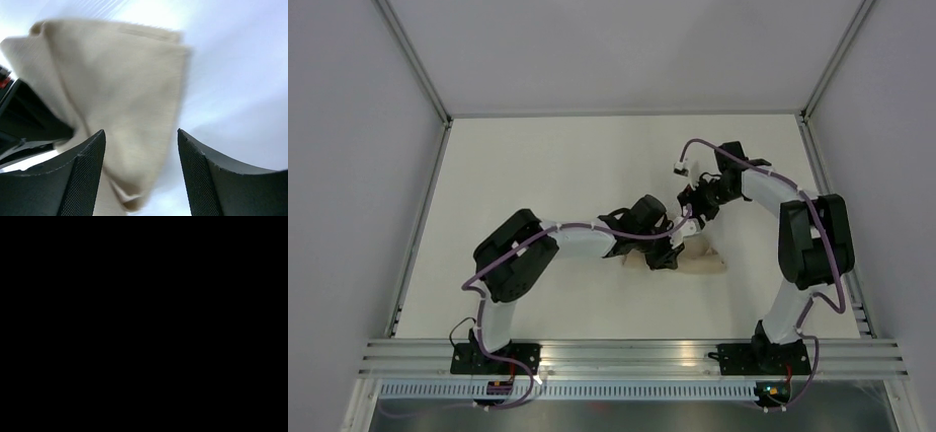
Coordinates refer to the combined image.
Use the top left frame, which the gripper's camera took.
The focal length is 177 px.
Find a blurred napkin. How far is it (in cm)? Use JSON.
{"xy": [126, 81], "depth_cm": 18.8}
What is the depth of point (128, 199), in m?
0.21
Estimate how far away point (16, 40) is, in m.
0.22
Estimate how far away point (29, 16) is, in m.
0.21
